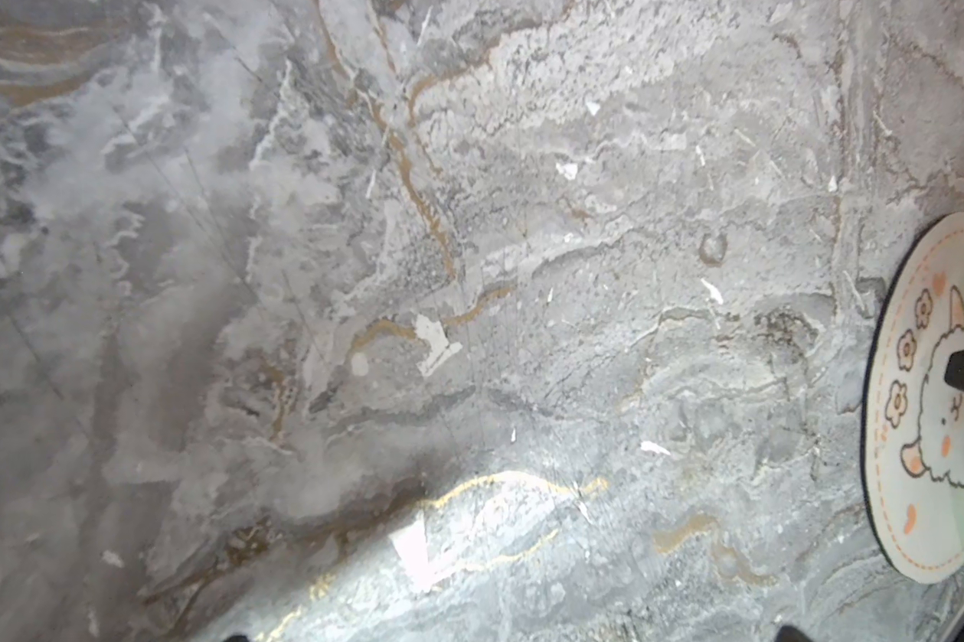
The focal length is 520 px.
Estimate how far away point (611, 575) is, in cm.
16.1
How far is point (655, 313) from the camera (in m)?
0.163
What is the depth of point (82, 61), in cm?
9.1
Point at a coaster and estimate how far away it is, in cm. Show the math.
Pixel: (951, 309)
Edges: (943, 218), (943, 578)
Span in pixels = 578 - 218 = 360 px
Real span: about 17.8 cm
Depth = focal length * real span / span in pixels = 520 * 17.8 / 360 = 25.7 cm
